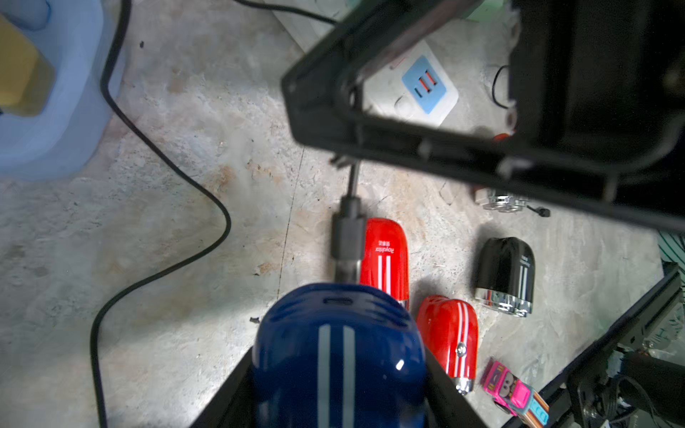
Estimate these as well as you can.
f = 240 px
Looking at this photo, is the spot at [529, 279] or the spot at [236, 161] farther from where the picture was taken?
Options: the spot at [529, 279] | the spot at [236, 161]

the spot at [529, 279]

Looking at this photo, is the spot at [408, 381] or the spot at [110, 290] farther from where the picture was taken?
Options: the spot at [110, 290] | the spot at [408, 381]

the spot at [110, 290]

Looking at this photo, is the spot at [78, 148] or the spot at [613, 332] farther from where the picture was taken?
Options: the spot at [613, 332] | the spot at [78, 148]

the spot at [613, 332]

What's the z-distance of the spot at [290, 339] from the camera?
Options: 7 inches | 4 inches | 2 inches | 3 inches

3 inches

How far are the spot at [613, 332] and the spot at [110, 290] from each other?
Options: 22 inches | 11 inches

22 inches

